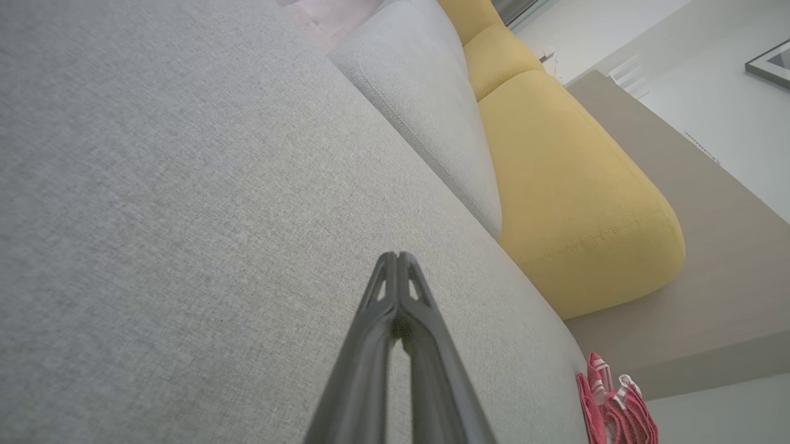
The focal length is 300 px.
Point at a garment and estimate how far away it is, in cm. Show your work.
Pixel: (608, 403)
Edge pixels: (583, 406), (640, 394)
Size in the image = √((640 − 583)² + (406 − 394)²) = 58 px
Actual size ≈ 8.4 cm
Distance from the camera = focal length × actual size ÷ size in the image = 300 × 8.4 ÷ 58 = 43.4 cm
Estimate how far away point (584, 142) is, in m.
0.867
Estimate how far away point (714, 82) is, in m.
1.345
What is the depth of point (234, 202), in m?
0.173
